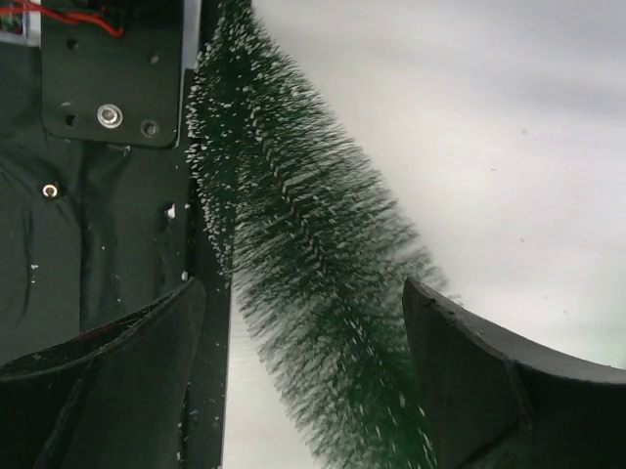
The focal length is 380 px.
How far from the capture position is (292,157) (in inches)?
10.04

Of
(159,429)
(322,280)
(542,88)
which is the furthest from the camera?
(542,88)

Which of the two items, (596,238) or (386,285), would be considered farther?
(596,238)

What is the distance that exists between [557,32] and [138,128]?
0.318 metres

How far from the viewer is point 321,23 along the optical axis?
24.8 cm

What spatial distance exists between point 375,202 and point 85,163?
0.606ft

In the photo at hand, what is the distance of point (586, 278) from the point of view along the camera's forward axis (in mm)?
339

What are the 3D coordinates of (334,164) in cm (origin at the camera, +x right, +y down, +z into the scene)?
(1.4, -5.0, 26.3)

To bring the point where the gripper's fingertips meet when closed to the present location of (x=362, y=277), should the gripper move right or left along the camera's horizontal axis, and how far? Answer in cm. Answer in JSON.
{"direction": "right", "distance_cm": 4.0}

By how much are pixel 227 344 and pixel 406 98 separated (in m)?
0.212

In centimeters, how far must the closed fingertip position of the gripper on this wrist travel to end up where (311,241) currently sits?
11.8

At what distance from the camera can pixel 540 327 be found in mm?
332

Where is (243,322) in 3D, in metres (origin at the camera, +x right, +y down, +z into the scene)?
(-0.048, 0.058, 0.261)

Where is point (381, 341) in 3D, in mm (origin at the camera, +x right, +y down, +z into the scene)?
(52, 77, 286)

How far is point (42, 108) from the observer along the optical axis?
0.206 m

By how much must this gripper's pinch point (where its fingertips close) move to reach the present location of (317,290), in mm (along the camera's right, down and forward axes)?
(7, 17, 122)

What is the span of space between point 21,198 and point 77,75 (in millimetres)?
75

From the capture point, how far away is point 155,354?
10.0cm

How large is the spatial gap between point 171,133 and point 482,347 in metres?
0.206

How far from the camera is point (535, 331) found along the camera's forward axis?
331 millimetres

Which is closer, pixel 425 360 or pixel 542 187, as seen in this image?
pixel 425 360

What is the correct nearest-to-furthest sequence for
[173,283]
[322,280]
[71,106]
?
[71,106] → [173,283] → [322,280]

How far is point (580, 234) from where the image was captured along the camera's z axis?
0.330 metres

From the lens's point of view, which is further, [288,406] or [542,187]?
[542,187]

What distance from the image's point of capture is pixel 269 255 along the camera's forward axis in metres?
0.260

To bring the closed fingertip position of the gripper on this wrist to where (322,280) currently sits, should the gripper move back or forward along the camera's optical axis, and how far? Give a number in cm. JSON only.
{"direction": "forward", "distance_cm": 12.3}

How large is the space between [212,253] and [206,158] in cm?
6.1
